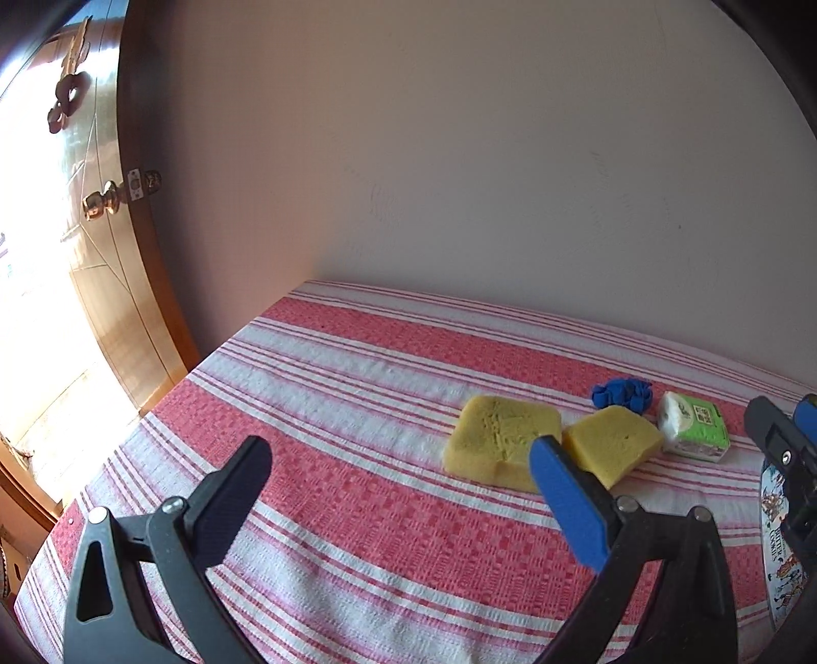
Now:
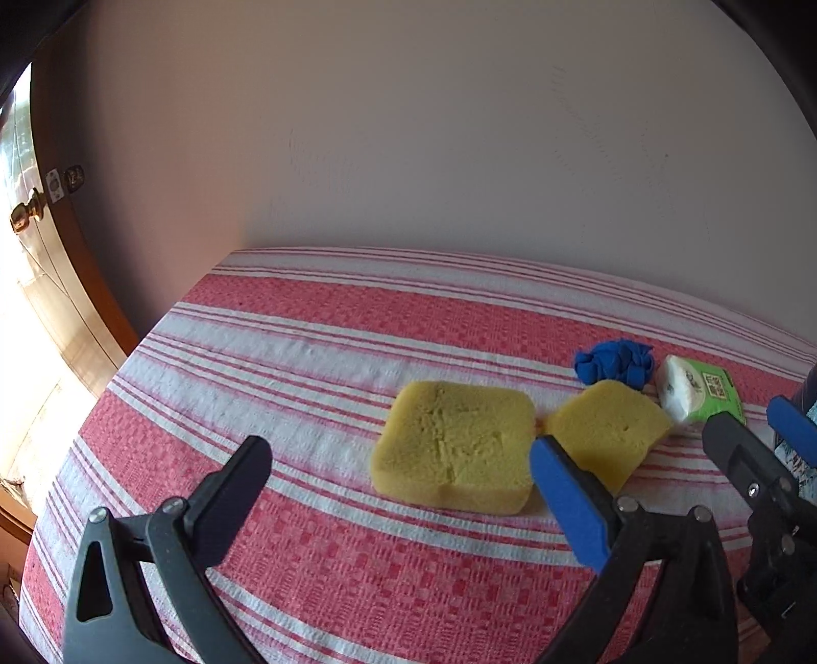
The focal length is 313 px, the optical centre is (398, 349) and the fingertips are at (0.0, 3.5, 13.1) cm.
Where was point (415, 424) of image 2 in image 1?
[479, 422]
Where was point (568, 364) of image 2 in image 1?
[587, 396]
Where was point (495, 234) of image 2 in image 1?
[535, 292]
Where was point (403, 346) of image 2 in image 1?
[463, 373]
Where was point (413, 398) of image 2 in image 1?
[478, 405]
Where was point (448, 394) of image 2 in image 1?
[502, 405]
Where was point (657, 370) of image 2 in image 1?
[658, 403]
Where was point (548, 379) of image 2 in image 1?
[572, 405]
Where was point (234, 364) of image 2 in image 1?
[323, 374]
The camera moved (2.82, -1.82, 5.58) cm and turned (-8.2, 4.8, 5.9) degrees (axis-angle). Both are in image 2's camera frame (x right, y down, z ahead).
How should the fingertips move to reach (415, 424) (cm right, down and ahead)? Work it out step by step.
In image 1: (479, 422)
Lens distortion: small
Without the rotation = (479, 422) rotated by (8.2, -4.8, -5.9) degrees = (455, 368)
Shift in y = 368 − 424 = -56 px
Pixels from centre = 368 − 349 = 19 px
Depth = (focal length × move down − pixels from centre × move ahead) / shift = (313 × (-1.82) − 19 × 5.58) / (-56) = (-569.66 − 106.02) / (-56) = -675.68 / (-56) = 12.1 cm
Right of the camera = (x − centre x) × depth / focal length = (415 − 398) × 12.1 / 313 = 0.7 cm
Down from the camera = (y − centre y) × depth / focal length = (424 − 349) × 12.1 / 313 = 2.9 cm
From the fingertips = (right, down, depth) − fingertips = (0.7, 2.9, 12.1) − (0.0, 3.5, 13.1) = (0.7, -0.6, -1.0) cm
Between the fingers? yes
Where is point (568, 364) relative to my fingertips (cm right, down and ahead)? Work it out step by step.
In image 1: (587, 396)
Lens distortion: too large to triangulate
Depth ≈ 17.3 cm
Right of the camera ≈ 10.5 cm
Down from the camera ≈ 0.9 cm
From the fingertips = (right, down, depth) − fingertips = (10.5, 0.9, 17.3) − (0.0, 3.5, 13.1) = (10.5, -2.6, 4.2) cm
Between the fingers? no
